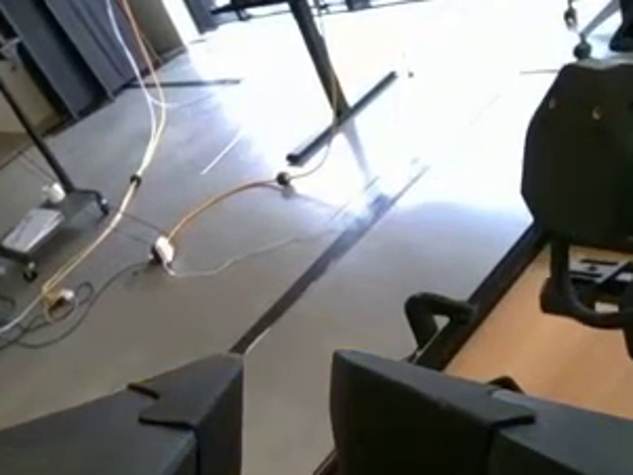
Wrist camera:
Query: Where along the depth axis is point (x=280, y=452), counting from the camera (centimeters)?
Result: Roughly 190.5 cm from the viewpoint.
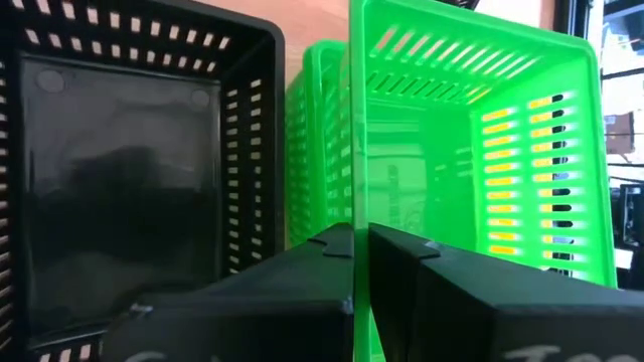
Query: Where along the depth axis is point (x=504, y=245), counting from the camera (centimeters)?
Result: Roughly 21.1 cm from the viewpoint.
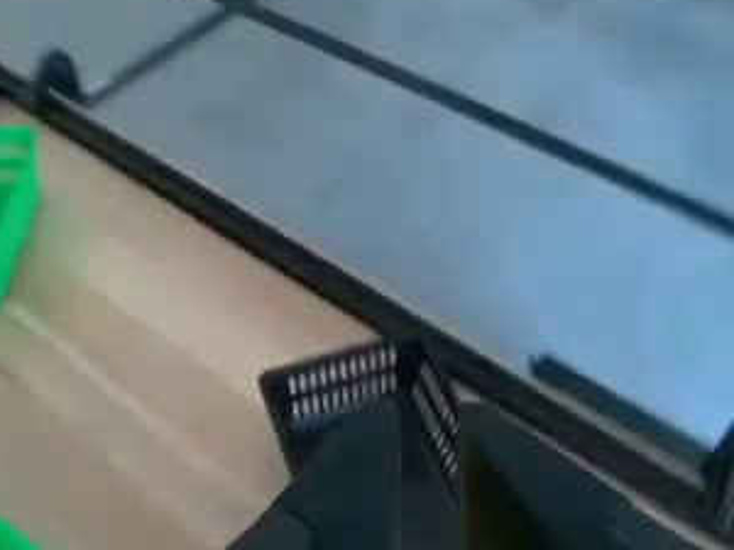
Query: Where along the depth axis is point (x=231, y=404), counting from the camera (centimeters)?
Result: Roughly 54.7 cm from the viewpoint.
